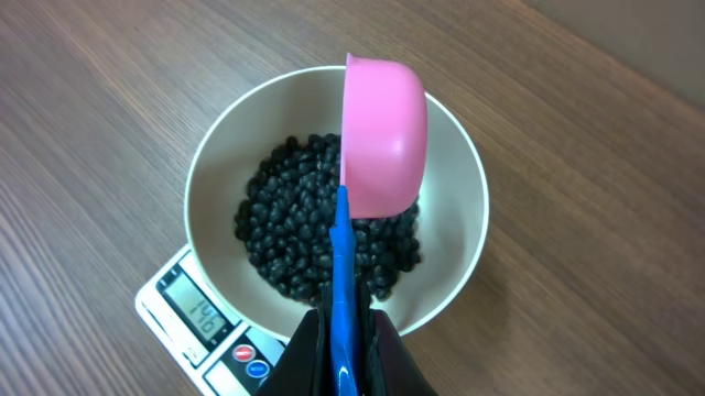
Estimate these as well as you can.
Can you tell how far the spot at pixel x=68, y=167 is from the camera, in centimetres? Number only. 31.6
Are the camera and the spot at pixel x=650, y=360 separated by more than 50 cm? No
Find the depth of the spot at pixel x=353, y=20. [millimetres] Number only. 377
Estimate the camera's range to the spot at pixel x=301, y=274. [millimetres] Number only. 232
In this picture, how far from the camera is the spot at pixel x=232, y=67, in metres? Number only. 0.355
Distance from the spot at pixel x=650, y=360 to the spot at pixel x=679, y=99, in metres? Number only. 0.249
